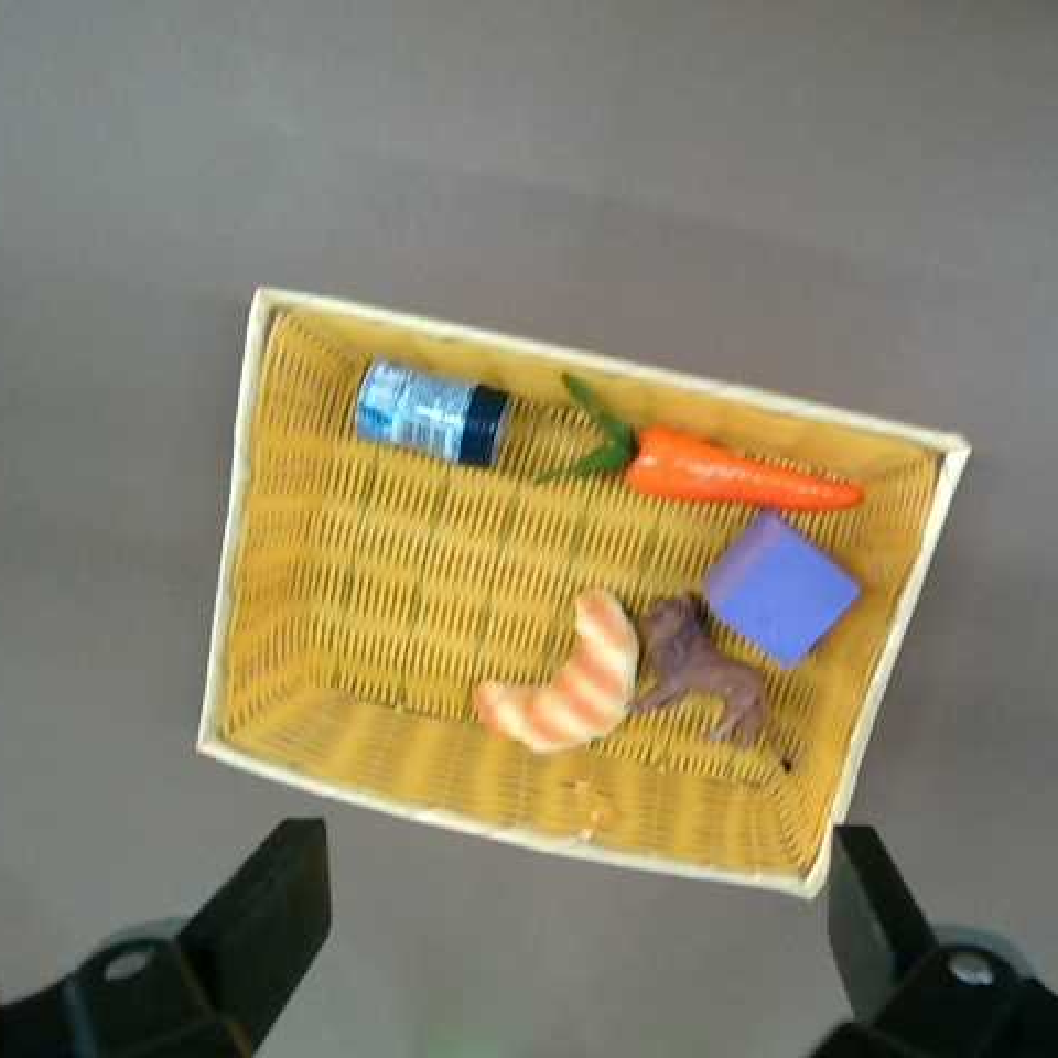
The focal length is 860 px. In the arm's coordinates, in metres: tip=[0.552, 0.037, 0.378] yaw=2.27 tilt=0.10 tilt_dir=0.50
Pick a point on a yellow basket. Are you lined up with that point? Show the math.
Yellow basket: at (241, 552)
Where the gripper would land: (633, 500)
Error right in the image: about -0.219 m
Error up in the image: about -0.017 m
Image right, in the arm's axes = (cos(yaw), sin(yaw)) = (cos(2.27), sin(2.27)) = (-0.644, 0.765)
Image up, in the arm's axes = (-sin(yaw), cos(yaw)) = (-0.765, -0.644)
Move = error right * image right + error up * image up = -0.219 * (-0.644, 0.765) + (-0.017) * (-0.765, -0.644) = (0.154, -0.157) m
New position = tip + move = (0.552, 0.037) + (0.154, -0.157) = (0.706, -0.120) m
Distance to move = sqrt(0.154^2 + (-0.157)^2) = 0.220 m
Lined up (within 0.02 m)? 0.220 >= 0.02, so no
